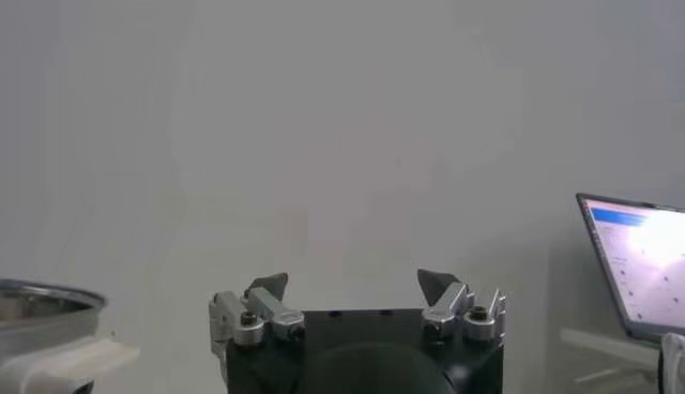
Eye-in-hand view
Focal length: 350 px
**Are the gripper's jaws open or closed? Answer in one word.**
Open

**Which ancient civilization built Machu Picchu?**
The Inca built Machu Picchu in the 15th century.

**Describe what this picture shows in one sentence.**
A dark gripper with metal fingers faces a plain grey wall, with a round metal container on a white object at the left and a lit screen at the right.

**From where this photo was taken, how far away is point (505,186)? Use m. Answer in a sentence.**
It's about 0.688 metres away.

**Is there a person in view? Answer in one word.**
No

